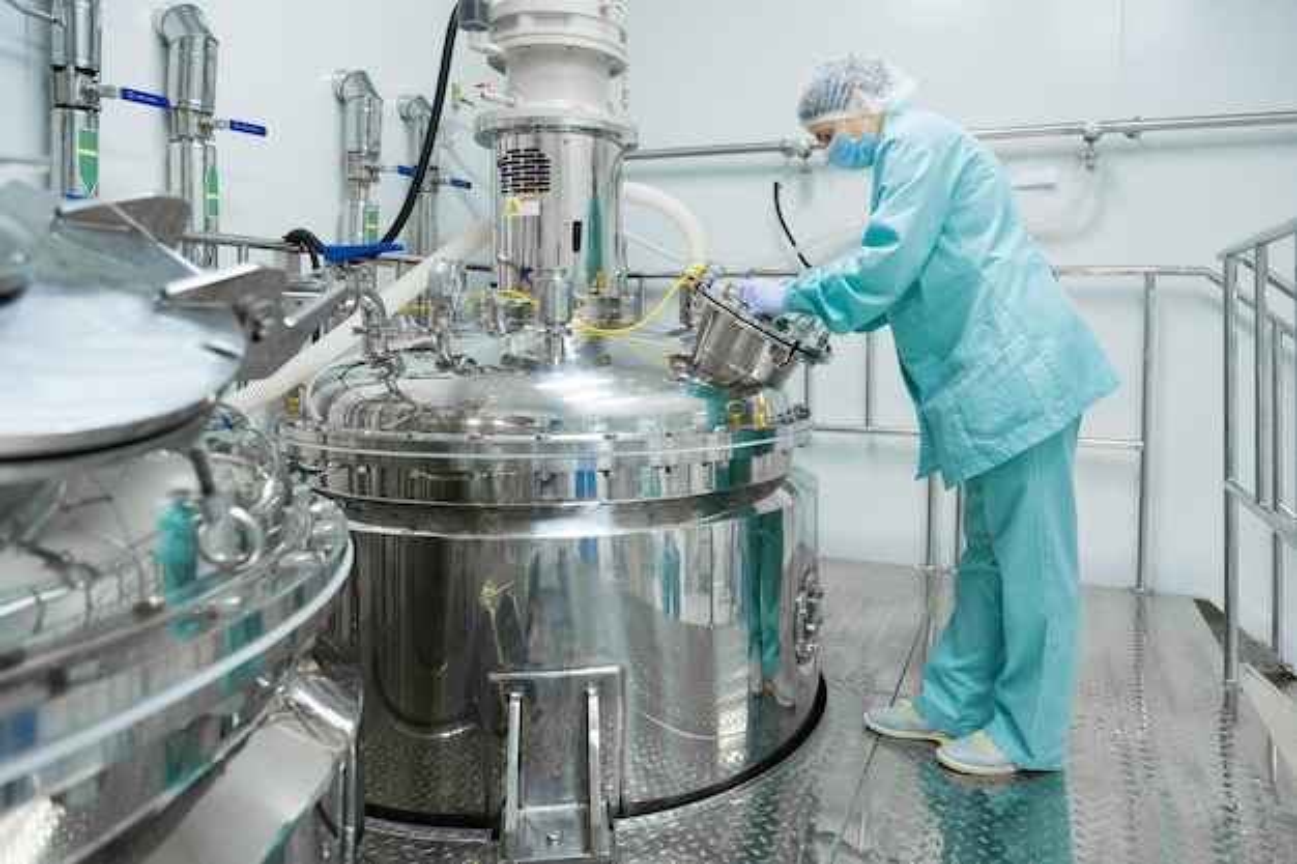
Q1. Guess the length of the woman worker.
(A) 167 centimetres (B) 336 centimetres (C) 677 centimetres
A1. (A)

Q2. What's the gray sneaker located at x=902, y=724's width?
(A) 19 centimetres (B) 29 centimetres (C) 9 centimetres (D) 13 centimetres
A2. (C)

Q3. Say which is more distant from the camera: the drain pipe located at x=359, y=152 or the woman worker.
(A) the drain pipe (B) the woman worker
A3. (A)

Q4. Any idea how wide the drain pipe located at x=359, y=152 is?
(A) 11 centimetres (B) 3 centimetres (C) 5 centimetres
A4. (A)

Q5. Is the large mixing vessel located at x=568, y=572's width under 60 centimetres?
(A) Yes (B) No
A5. (B)

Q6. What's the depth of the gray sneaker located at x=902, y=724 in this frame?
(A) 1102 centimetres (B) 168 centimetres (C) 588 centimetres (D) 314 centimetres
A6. (D)

